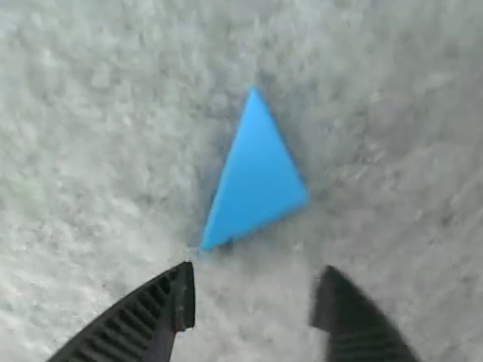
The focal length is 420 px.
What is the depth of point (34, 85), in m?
0.117
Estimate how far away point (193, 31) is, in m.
0.113
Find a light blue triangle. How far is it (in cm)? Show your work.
Location: (256, 176)
Edge pixels: (224, 167), (307, 194)
Size in the image = √((307 - 224)² + (194 - 167)²) = 87 px
True size ≈ 2.4 cm
Distance from the camera = focal length · true size / size in the image = 420 · 2.4 / 87 = 11.6 cm
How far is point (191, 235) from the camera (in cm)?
13.1
